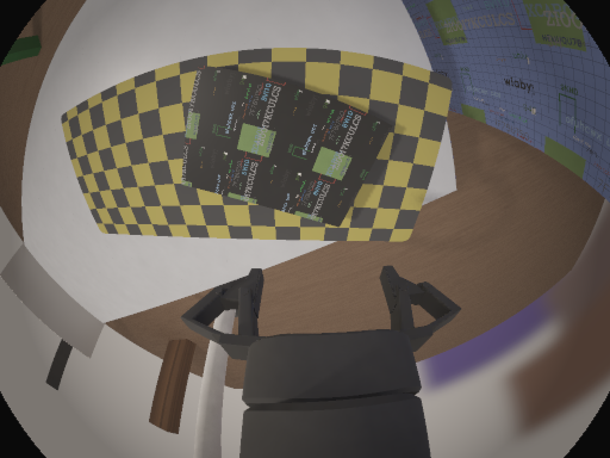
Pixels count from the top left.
the book located at (278, 144) or pixel (179, 390) farther away	pixel (179, 390)
pixel (184, 233) camera depth	35 cm
range to pixel (439, 259)	135 cm
lens-to-pixel (305, 167) distance	25 cm
pixel (343, 243) z distance from camera	123 cm
camera range to pixel (178, 161)	27 cm
dist pixel (179, 390) to the book located at (278, 144)	286 cm
straight-line distance pixel (251, 39) to pixel (343, 243)	113 cm
